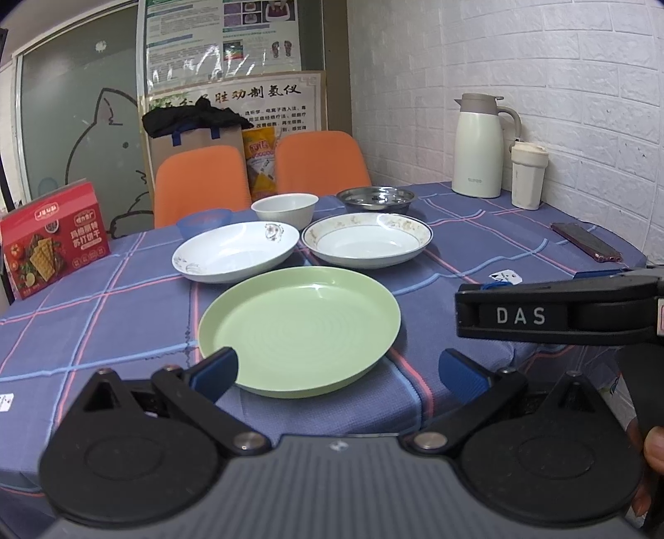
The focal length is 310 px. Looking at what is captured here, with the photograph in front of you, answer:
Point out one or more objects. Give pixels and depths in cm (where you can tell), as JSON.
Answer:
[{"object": "small blue bowl", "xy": [204, 219]}, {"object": "green plate", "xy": [299, 329], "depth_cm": 28.2}, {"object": "gold-rimmed plate", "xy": [367, 244], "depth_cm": 44.2}, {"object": "flower-print white plate", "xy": [236, 256], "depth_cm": 43.1}, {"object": "steel bowl", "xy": [375, 198]}, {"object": "white bowl", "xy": [285, 211]}]

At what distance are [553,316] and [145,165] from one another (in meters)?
1.64

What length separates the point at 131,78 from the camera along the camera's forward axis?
1.03 metres

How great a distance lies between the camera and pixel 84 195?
1.407 feet

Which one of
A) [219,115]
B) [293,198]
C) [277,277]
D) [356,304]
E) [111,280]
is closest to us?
[356,304]

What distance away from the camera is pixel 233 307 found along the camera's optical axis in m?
0.31

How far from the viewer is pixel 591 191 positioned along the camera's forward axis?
1.593 feet

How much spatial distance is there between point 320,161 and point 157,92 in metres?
0.94

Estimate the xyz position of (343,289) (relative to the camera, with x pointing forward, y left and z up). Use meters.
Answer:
(0.333, -0.001, -0.015)

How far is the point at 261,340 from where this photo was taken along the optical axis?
10.61 inches

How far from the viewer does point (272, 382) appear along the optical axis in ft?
0.73

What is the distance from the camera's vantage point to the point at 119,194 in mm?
1277

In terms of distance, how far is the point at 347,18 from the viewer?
1.22 metres

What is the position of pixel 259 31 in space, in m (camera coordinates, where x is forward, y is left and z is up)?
(1.143, 0.413, 1.222)

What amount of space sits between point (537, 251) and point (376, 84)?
114.1cm

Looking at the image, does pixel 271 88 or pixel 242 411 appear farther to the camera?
pixel 271 88

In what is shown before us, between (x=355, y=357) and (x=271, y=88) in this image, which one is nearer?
(x=355, y=357)

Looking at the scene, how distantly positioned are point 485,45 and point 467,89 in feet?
0.52
